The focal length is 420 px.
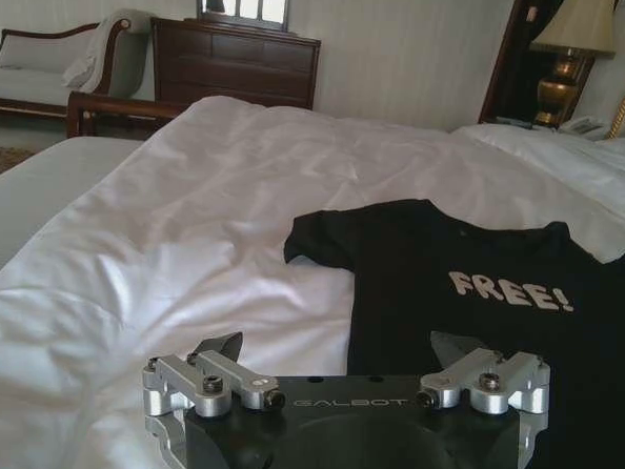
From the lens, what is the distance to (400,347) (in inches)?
16.44

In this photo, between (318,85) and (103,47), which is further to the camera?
(318,85)

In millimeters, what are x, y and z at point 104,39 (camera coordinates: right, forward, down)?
(-1295, 2606, -1216)

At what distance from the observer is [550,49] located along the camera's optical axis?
2330 mm

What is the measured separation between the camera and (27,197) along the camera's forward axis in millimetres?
1034

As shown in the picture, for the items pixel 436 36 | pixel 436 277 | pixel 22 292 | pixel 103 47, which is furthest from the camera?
pixel 436 36

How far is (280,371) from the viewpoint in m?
0.38

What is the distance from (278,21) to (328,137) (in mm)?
2458

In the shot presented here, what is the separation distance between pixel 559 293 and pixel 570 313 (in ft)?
0.16

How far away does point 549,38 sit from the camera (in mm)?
2290

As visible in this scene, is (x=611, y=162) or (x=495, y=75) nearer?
(x=611, y=162)

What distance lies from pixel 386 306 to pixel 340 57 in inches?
132.32

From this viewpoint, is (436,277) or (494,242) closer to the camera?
(436,277)

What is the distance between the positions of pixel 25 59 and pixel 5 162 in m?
1.17

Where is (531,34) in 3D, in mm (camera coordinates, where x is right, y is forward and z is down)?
(1745, 3300, -1593)

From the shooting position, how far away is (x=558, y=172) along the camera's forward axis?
122.6cm

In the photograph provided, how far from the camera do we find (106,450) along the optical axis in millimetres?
309

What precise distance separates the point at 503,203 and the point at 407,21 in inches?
118.00

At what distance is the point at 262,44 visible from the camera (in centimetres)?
294.1

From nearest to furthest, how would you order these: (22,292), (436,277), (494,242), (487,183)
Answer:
(22,292) → (436,277) → (494,242) → (487,183)

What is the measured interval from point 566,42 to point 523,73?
1243 millimetres

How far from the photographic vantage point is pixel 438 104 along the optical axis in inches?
144.93

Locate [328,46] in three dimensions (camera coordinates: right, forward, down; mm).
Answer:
(134, 3406, -1529)
